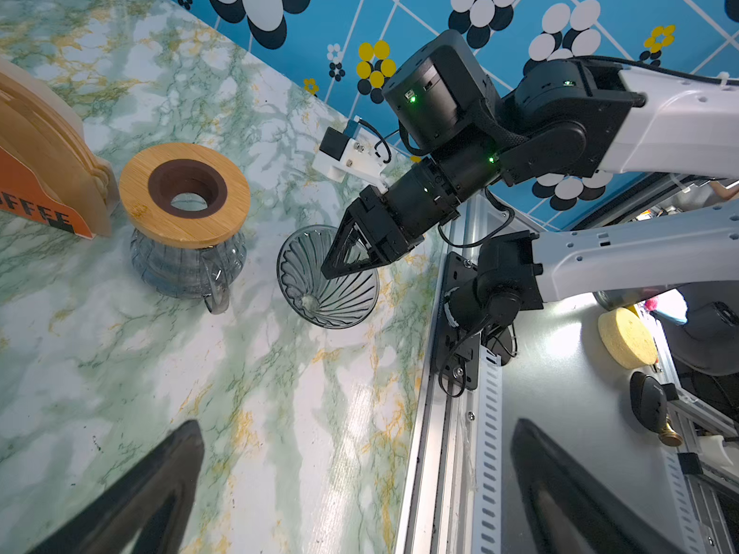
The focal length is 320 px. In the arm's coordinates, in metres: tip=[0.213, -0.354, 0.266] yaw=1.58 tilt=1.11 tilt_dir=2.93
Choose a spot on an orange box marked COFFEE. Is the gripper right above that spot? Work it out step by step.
Orange box marked COFFEE: at (6, 138)
Spot straight below the gripper: (240, 471)
Offset right in the picture ≈ -0.229 m
Offset up in the picture ≈ 0.204 m
Picture right, in the arm's axes = (cos(yaw), sin(yaw)) = (cos(1.58), sin(1.58)) = (-0.009, 1.000)
Picture up, in the arm's axes = (-sin(yaw), cos(yaw)) = (-1.000, -0.009)
Move = offset right × picture right + offset up × picture up = -0.229 × (-0.009, 1.000) + 0.204 × (-1.000, -0.009) = (-0.202, -0.231) m
Target = tip + move = (0.213, -0.354) + (-0.202, -0.231) = (0.011, -0.585) m
Distance to move = √((-0.202)² + (-0.231)²) = 0.307 m
Lined up (within 0.02 m)? 0.307 ≥ 0.02, so no
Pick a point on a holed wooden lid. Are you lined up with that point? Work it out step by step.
Holed wooden lid: at (184, 188)
Spot straight below the gripper: (240, 471)
Offset right in the picture ≈ -0.098 m
Offset up in the picture ≈ 0.199 m
Picture right, in the arm's axes = (cos(yaw), sin(yaw)) = (cos(1.58), sin(1.58)) = (-0.009, 1.000)
Picture up, in the arm's axes = (-sin(yaw), cos(yaw)) = (-1.000, -0.009)
Move = offset right × picture right + offset up × picture up = -0.098 × (-0.009, 1.000) + 0.199 × (-1.000, -0.009) = (-0.198, -0.100) m
Target = tip + move = (0.213, -0.354) + (-0.198, -0.100) = (0.015, -0.454) m
Distance to move = √((-0.198)² + (-0.100)²) = 0.222 m
Lined up (within 0.02 m)? 0.222 ≥ 0.02, so no
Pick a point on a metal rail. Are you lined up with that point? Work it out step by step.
Metal rail: at (436, 433)
Spot straight below the gripper: (240, 471)
Offset right in the picture ≈ 0.219 m
Offset up in the picture ≈ 0.036 m
Picture right, in the arm's axes = (cos(yaw), sin(yaw)) = (cos(1.58), sin(1.58)) = (-0.009, 1.000)
Picture up, in the arm's axes = (-sin(yaw), cos(yaw)) = (-1.000, -0.009)
Move = offset right × picture right + offset up × picture up = 0.219 × (-0.009, 1.000) + 0.036 × (-1.000, -0.009) = (-0.038, 0.219) m
Target = tip + move = (0.213, -0.354) + (-0.038, 0.219) = (0.175, -0.135) m
Distance to move = √((-0.038)² + 0.219²) = 0.222 m
Lined up (within 0.02 m)? 0.222 ≥ 0.02, so no
